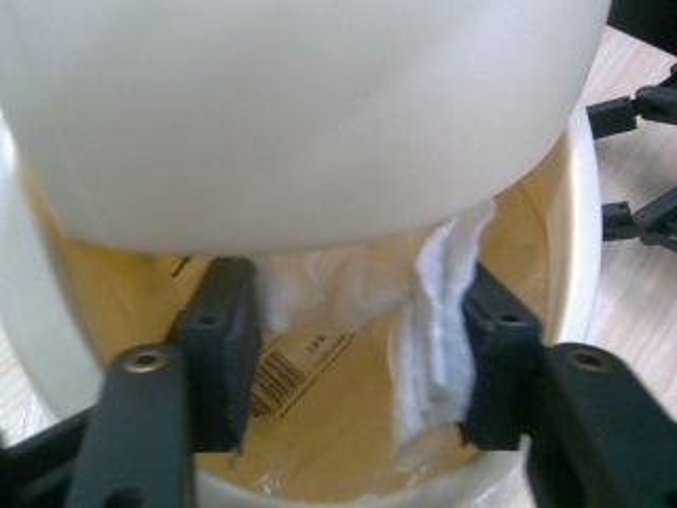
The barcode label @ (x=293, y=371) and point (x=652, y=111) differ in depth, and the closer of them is the barcode label @ (x=293, y=371).
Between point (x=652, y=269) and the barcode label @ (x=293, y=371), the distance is 22cm.
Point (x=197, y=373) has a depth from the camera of 7cm.
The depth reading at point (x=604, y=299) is 27cm.
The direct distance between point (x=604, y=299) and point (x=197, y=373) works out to 26cm.
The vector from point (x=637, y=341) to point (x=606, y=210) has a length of 7cm.
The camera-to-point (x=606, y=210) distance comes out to 26cm.
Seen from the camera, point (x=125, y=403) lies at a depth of 6cm.
